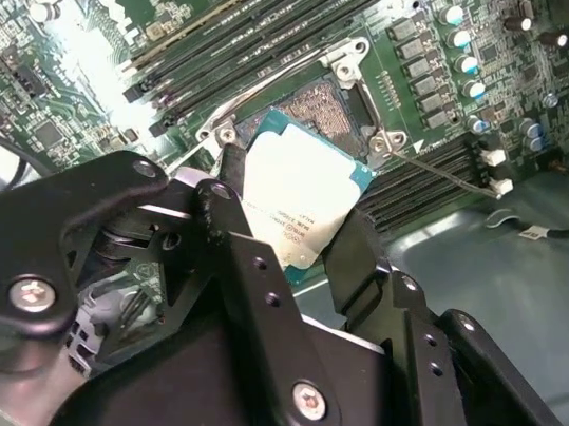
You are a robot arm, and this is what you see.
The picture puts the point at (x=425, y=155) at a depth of twenty-five centimetres.
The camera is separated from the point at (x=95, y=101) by twenty-two centimetres.
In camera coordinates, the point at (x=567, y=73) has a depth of twenty-three centimetres.
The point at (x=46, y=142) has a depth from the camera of twenty-three centimetres.
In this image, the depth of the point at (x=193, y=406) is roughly six centimetres.
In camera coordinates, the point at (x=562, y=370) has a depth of seventeen centimetres.
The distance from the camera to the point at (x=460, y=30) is twenty-two centimetres.
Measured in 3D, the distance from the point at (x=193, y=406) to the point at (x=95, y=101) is twenty centimetres.
